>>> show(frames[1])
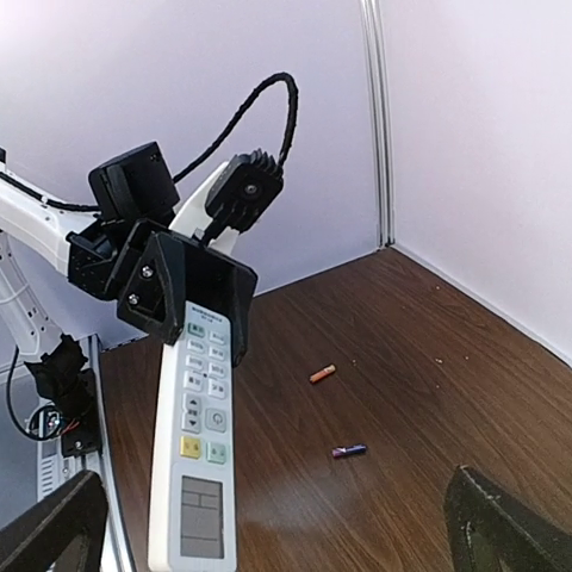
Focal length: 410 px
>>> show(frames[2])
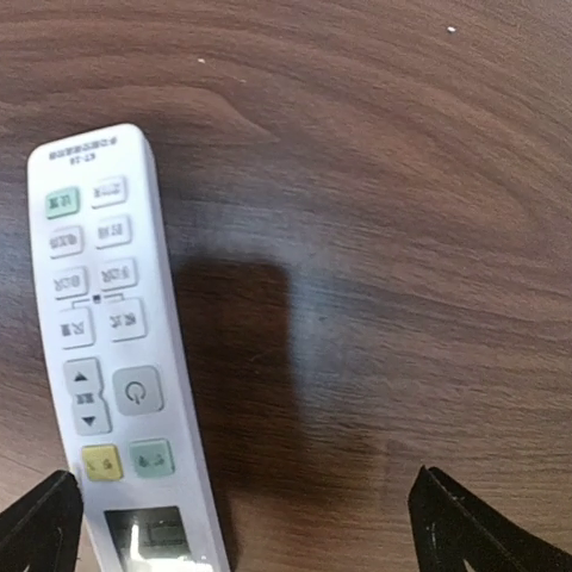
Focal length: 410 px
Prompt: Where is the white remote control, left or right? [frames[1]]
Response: left

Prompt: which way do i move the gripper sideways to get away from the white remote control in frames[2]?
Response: right

